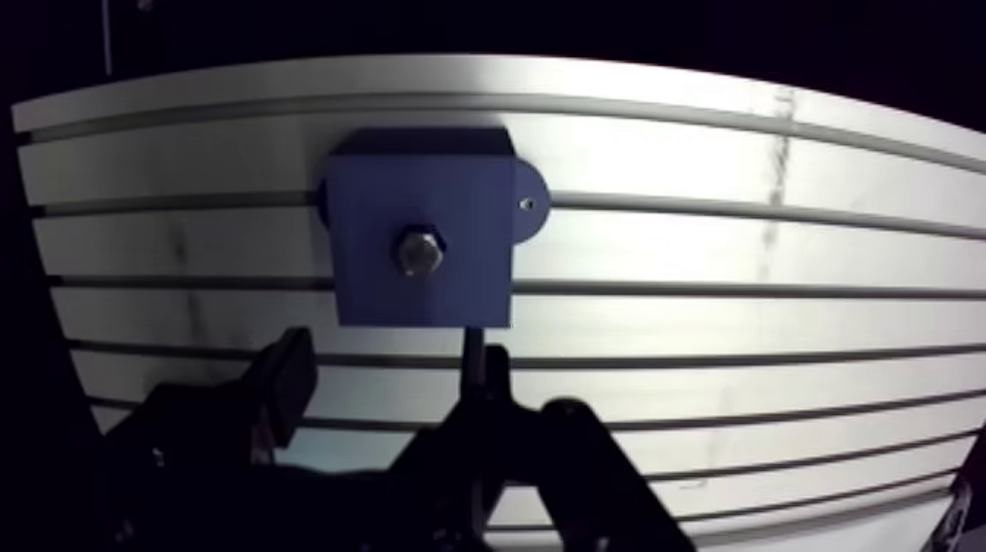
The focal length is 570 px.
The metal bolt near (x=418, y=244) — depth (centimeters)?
21.5 cm
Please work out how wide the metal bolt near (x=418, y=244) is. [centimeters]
1.8 cm
